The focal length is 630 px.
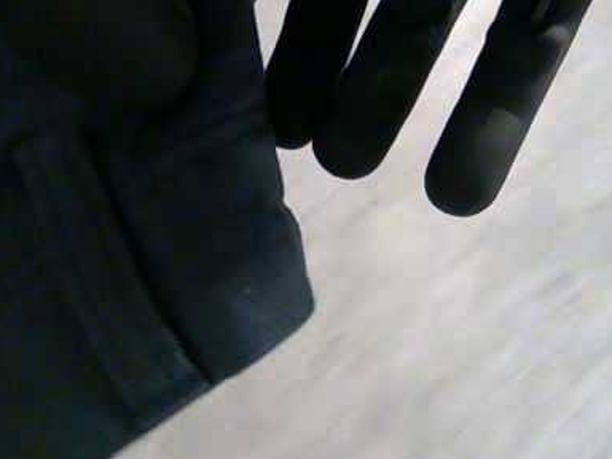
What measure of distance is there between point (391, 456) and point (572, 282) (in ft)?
0.897

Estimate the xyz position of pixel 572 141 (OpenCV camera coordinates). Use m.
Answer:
(0.303, -0.102, 0.727)

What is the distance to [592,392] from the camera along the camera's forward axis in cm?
65.5

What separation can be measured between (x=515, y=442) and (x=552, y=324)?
0.125 metres

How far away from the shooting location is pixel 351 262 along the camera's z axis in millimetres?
603

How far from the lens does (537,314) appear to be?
0.656m

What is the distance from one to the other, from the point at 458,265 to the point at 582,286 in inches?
5.84

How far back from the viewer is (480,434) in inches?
23.81

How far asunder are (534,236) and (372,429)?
0.271 m

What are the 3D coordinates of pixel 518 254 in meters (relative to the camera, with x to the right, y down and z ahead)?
(0.220, 0.025, 0.667)

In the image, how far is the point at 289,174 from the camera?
60.2 cm

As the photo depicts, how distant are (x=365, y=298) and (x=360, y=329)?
29 millimetres

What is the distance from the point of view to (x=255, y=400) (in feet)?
1.789

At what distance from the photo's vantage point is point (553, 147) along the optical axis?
71.6cm

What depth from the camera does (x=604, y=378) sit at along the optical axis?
0.664m

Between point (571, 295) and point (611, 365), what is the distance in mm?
80

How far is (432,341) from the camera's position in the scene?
61.1cm

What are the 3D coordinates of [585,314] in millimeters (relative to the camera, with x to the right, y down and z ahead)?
(291, 88, 675)
